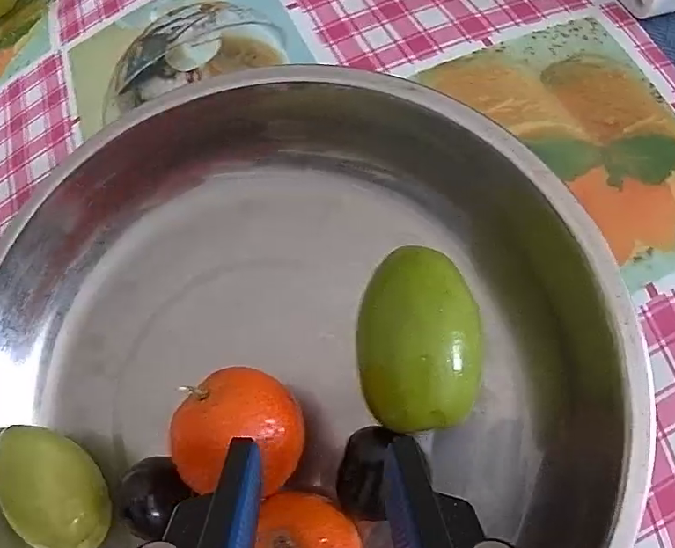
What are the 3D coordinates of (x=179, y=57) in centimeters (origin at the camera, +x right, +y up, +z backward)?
(-7.4, 10.5, -23.7)

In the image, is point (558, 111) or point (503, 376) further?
point (558, 111)

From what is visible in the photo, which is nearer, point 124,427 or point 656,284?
point 656,284

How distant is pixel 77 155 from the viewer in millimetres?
186

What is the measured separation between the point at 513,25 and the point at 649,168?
0.085 m

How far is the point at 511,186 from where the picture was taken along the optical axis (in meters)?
0.156

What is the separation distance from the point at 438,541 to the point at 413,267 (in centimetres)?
8.8

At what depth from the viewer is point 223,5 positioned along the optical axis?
0.801ft

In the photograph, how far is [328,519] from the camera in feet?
0.445

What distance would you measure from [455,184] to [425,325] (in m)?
0.055

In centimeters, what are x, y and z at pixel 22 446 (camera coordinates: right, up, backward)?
(-10.9, -5.8, -15.6)

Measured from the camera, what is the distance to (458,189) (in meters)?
0.173

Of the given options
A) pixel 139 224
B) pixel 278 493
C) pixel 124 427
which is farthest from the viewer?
pixel 139 224

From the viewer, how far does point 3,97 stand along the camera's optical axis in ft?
0.856

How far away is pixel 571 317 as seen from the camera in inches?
5.81

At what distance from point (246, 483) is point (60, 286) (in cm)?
14.3

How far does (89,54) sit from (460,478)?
270mm

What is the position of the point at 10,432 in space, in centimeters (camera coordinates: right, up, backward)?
(-11.8, -5.5, -16.2)

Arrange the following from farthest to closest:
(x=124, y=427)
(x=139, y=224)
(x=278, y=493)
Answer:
(x=139, y=224), (x=124, y=427), (x=278, y=493)

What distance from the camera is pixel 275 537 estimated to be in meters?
0.131

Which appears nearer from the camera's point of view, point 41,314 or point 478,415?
point 478,415

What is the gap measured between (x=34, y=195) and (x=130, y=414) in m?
0.092

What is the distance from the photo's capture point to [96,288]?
0.201m
